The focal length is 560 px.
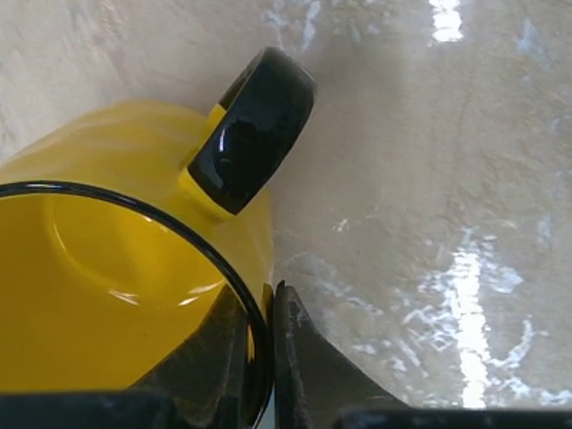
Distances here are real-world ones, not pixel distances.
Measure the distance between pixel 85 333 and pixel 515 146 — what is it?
0.481ft

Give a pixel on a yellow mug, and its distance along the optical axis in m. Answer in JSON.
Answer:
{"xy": [86, 252], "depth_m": 0.181}

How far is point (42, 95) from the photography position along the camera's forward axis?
23.6 cm

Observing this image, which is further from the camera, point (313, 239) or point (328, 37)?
point (313, 239)

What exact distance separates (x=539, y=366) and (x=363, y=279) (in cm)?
6.8

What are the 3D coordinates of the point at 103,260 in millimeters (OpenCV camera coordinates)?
(-60, 15, 183)

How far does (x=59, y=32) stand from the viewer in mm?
223

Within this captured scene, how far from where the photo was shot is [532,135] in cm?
17.5

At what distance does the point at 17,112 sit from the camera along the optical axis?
9.59 inches

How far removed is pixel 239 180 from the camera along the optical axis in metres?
0.115

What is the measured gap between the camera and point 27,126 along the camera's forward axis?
24.4cm

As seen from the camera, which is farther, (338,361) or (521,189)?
(521,189)

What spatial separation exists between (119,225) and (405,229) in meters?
0.098

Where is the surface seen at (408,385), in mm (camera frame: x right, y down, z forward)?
(48, 67, 220)

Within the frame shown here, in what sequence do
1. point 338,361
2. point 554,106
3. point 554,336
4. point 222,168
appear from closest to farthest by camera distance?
point 338,361 → point 222,168 → point 554,106 → point 554,336

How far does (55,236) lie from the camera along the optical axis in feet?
0.575

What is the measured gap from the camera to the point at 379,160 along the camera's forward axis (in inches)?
7.67

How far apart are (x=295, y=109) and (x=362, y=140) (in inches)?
3.34
